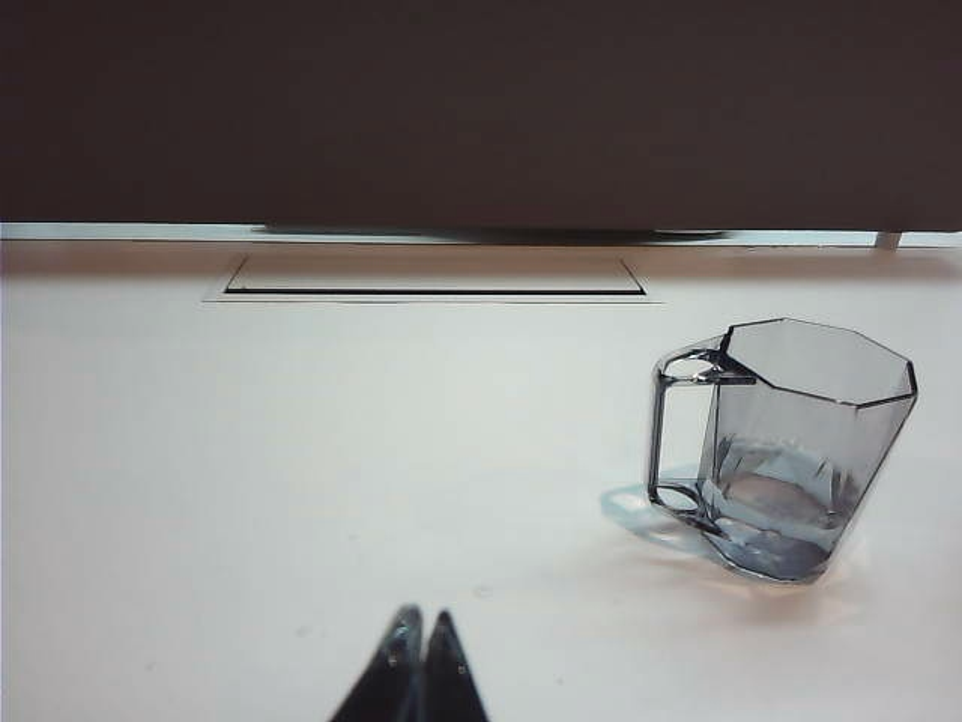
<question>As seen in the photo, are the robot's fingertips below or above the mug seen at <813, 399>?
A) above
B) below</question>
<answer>B</answer>
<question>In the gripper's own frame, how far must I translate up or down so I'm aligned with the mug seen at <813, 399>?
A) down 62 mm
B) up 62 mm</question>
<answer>A</answer>
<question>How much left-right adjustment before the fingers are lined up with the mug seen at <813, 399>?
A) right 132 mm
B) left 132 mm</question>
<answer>A</answer>
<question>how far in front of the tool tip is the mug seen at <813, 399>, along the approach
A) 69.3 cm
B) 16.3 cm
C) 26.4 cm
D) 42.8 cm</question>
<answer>B</answer>
